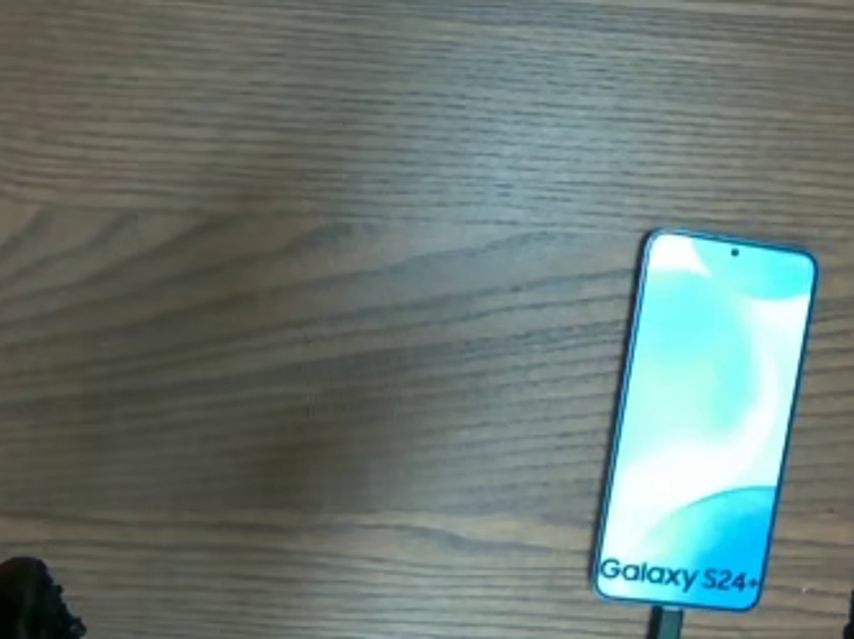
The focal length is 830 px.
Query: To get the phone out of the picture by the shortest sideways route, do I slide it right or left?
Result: right
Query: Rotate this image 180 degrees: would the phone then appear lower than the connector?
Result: yes
